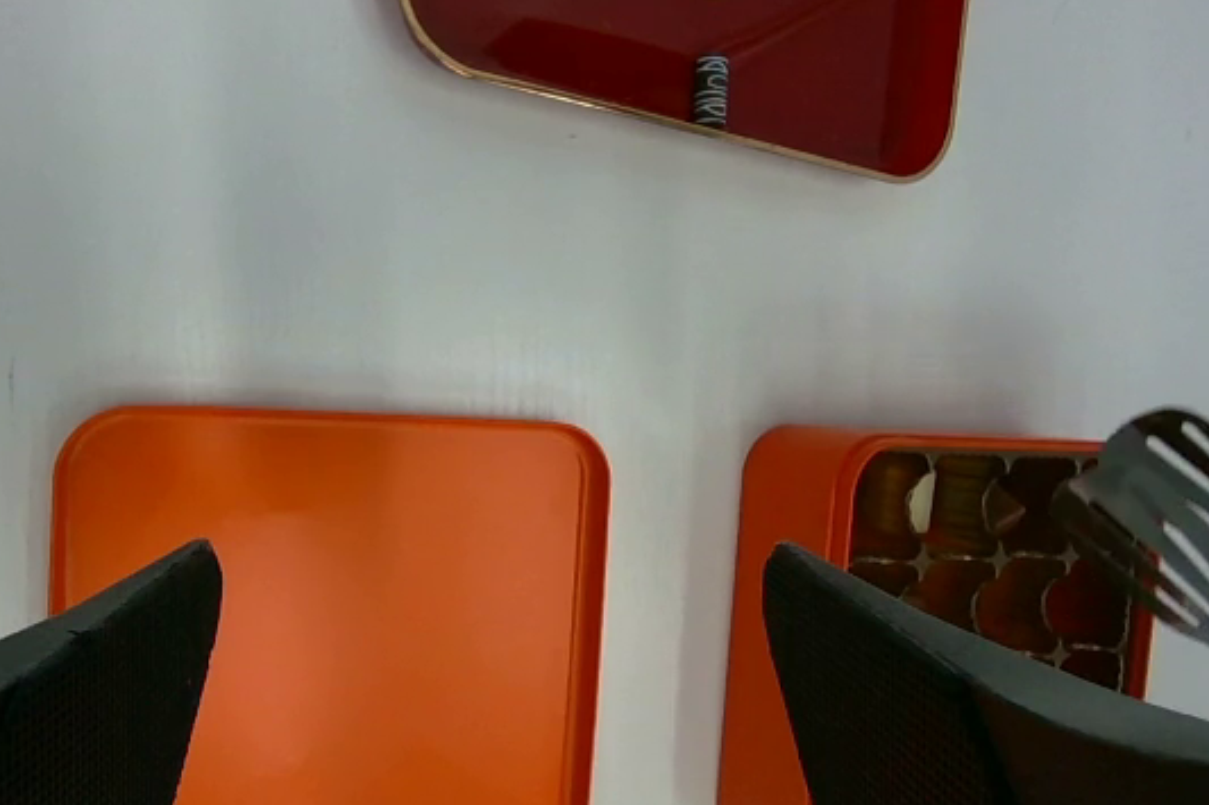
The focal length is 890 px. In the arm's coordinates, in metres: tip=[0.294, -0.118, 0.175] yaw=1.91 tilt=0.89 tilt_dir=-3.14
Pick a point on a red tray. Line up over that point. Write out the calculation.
Red tray: at (838, 10)
Going straight down, the gripper lands at: (311, 486)
Error right in the picture ≈ 0.212 m
Error up in the picture ≈ 0.190 m
Picture right, in the arm's axes = (cos(yaw), sin(yaw)) = (cos(1.91), sin(1.91)) = (-0.333, 0.943)
Picture up, in the arm's axes = (-sin(yaw), cos(yaw)) = (-0.943, -0.333)
Move = error right * picture right + error up * picture up = 0.212 * (-0.333, 0.943) + 0.190 * (-0.943, -0.333) = (-0.250, 0.137) m
Target = tip + move = (0.294, -0.118) + (-0.250, 0.137) = (0.044, 0.019) m
Length of the move = sqrt((-0.250)^2 + 0.137^2) = 0.285 m
Lined up before moving (within 0.02 m)? 0.285 >= 0.02, so no
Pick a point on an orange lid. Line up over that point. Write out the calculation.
Orange lid: at (384, 781)
Going straight down, the gripper lands at: (311, 486)
Error right in the picture ≈ 0.026 m
Error up in the picture ≈ -0.107 m
Picture right, in the arm's axes = (cos(yaw), sin(yaw)) = (cos(1.91), sin(1.91)) = (-0.333, 0.943)
Picture up, in the arm's axes = (-sin(yaw), cos(yaw)) = (-0.943, -0.333)
Move = error right * picture right + error up * picture up = 0.026 * (-0.333, 0.943) + (-0.107) * (-0.943, -0.333) = (0.092, 0.060) m
Target = tip + move = (0.294, -0.118) + (0.092, 0.060) = (0.386, -0.058) m
Length of the move = sqrt(0.092^2 + 0.060^2) = 0.110 m
Lined up before moving (within 0.02 m)? 0.110 >= 0.02, so no
